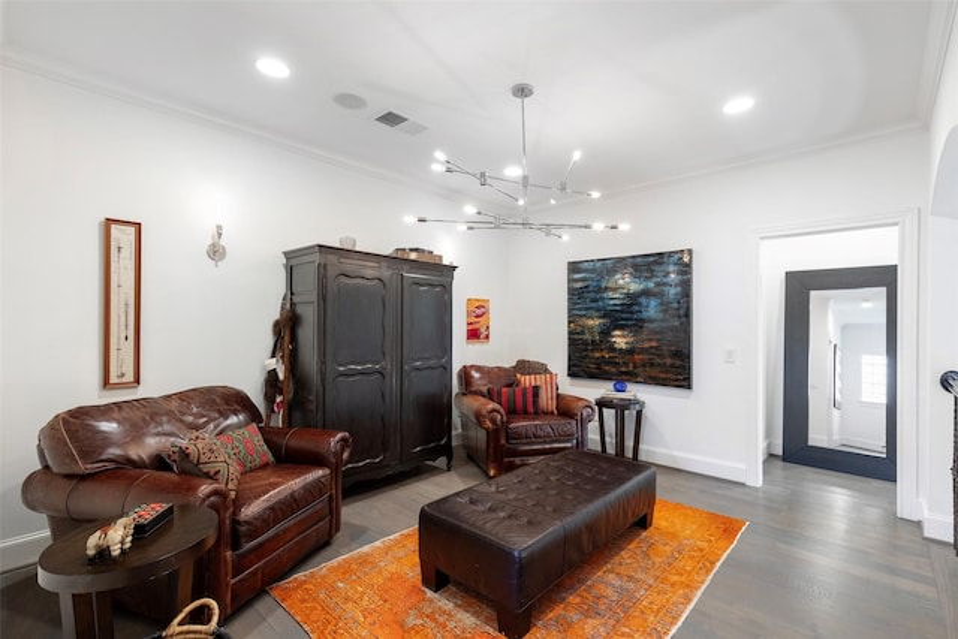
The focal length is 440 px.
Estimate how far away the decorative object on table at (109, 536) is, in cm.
156.7
